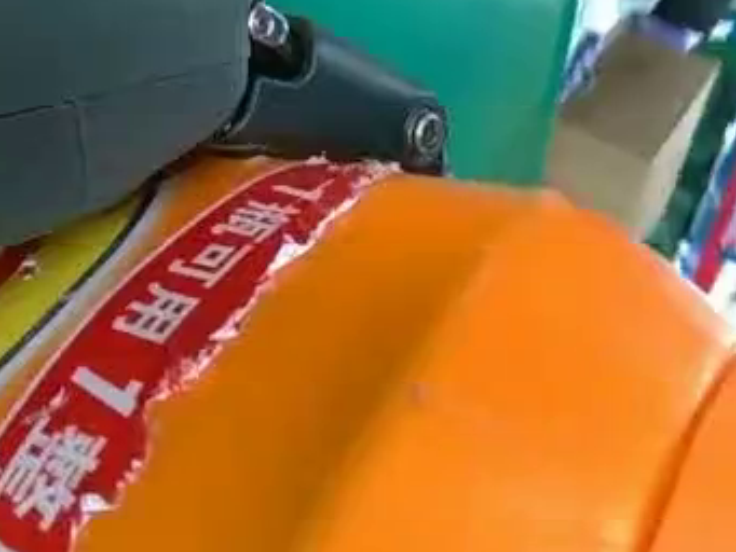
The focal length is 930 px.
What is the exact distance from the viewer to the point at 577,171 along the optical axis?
1.088 m

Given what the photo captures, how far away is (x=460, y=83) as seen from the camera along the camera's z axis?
2.590 feet

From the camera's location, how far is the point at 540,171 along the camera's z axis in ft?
3.694

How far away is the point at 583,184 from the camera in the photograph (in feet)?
3.599
